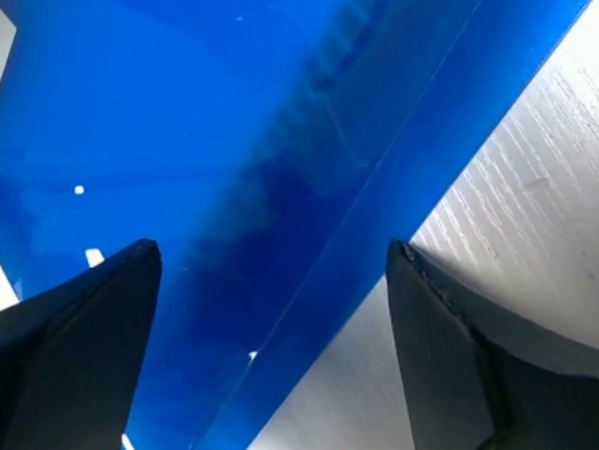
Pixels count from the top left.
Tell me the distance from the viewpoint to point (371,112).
0.145 m, roughly.
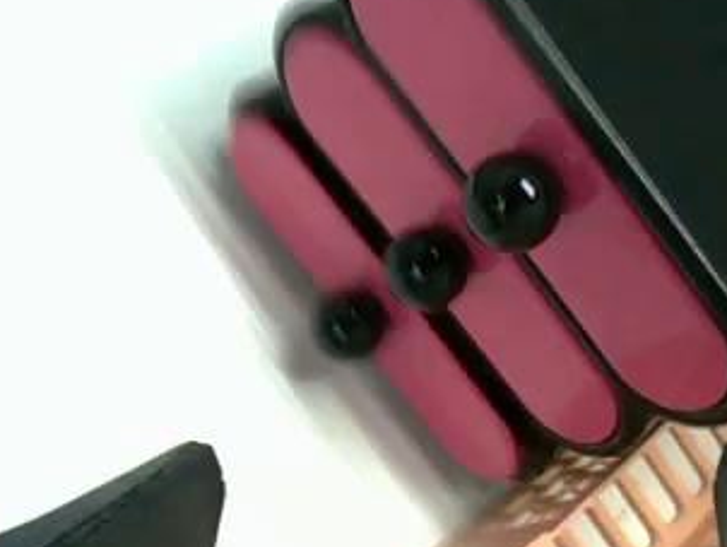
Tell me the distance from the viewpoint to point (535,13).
0.268 m, roughly.
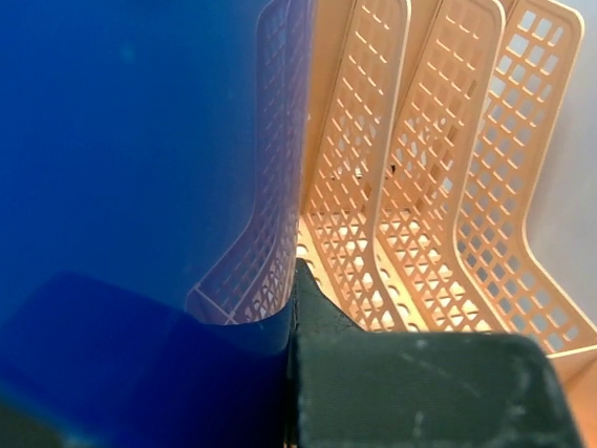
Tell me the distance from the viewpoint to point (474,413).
0.030 m, roughly.
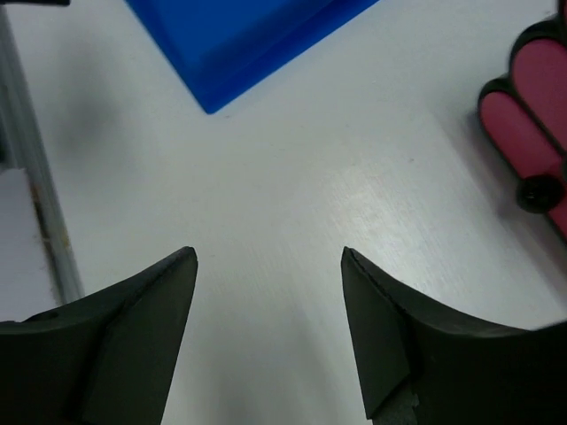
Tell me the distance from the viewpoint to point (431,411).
0.068 m, roughly.
